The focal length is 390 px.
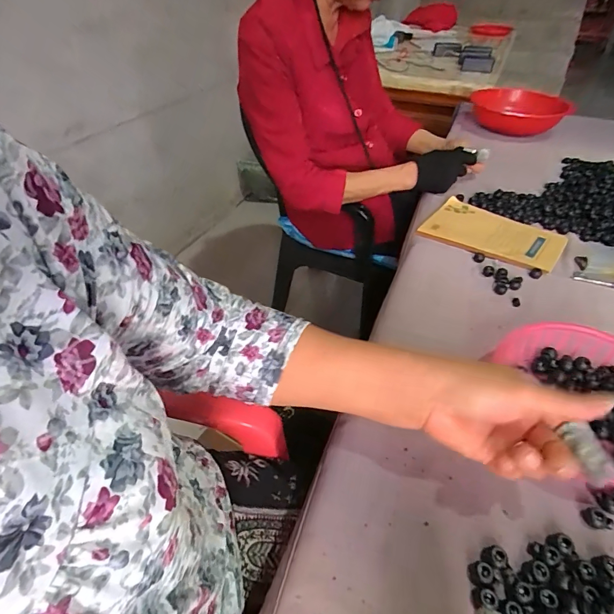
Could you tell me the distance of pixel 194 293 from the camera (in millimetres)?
320

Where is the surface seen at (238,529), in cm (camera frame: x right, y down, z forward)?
(-7.0, 22.6, 39.5)

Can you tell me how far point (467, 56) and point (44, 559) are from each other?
2.282 metres

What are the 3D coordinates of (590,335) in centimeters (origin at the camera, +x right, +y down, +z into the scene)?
(30.5, 3.0, 41.9)

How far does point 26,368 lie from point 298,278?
2.888 ft

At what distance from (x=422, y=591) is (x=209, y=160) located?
1738 millimetres

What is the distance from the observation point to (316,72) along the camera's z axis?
773 millimetres

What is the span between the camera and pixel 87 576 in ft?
0.602

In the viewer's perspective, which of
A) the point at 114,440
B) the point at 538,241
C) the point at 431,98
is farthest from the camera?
the point at 431,98

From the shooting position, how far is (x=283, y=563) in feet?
1.020

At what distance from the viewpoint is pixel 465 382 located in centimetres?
28.1

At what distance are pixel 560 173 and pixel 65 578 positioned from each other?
42.98 inches

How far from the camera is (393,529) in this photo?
31.9 cm

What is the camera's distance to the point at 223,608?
1.063 ft

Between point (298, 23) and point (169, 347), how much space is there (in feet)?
2.303

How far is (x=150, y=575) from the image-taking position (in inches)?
8.16

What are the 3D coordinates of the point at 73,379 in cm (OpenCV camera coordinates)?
(-12.4, 3.8, 20.6)

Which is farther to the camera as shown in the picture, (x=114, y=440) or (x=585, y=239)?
(x=585, y=239)

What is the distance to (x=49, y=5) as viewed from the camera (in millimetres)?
937

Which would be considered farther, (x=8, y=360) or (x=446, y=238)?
(x=446, y=238)

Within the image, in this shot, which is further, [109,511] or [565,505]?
[565,505]

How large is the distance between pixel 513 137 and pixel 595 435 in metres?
0.994

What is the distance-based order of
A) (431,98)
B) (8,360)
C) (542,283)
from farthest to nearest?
(431,98), (542,283), (8,360)
